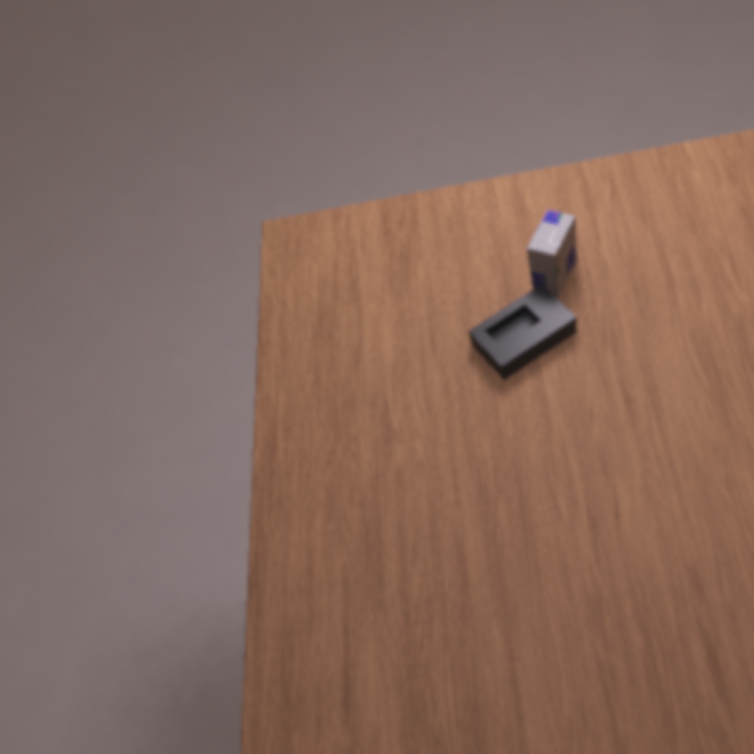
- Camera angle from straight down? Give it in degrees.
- 37 degrees
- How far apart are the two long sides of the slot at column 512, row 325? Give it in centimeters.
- 3 centimeters
